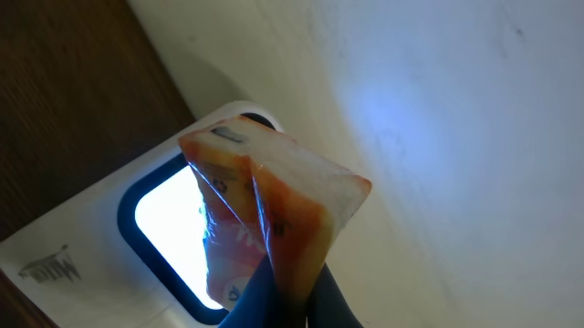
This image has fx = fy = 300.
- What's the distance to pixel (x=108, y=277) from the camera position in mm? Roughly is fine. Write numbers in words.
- one hundred nine millimetres
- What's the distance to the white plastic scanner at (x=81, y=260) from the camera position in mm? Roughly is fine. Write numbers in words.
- one hundred seven millimetres
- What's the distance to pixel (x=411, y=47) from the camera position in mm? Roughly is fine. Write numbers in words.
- one hundred fifty-seven millimetres
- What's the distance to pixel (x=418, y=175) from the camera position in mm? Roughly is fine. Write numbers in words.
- one hundred eighty-four millimetres
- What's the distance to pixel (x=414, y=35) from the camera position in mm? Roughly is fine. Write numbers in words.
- one hundred fifty-four millimetres
